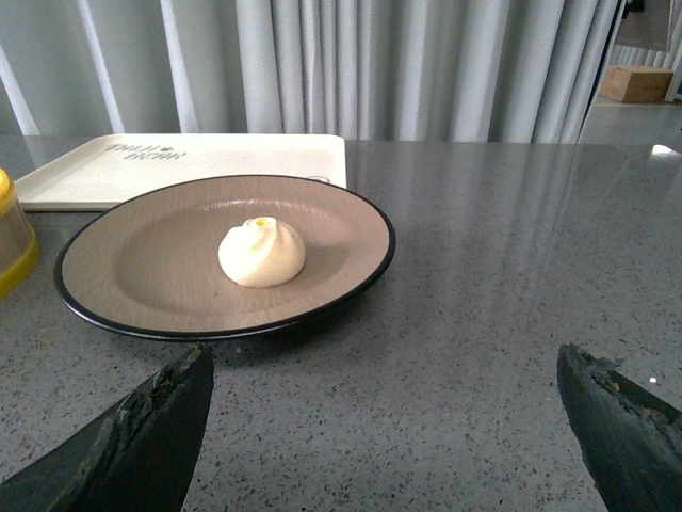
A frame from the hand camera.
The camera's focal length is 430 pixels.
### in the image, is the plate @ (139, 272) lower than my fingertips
No.

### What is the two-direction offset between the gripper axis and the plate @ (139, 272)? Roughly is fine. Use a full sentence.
In the gripper's frame, pointing the fingers straight at the plate @ (139, 272) calls for a shift of 15cm left and 8cm down.

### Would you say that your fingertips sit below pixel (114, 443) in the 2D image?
No.

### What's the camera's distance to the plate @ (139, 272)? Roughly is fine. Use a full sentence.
In camera coordinates, the plate @ (139, 272) has a depth of 29cm.

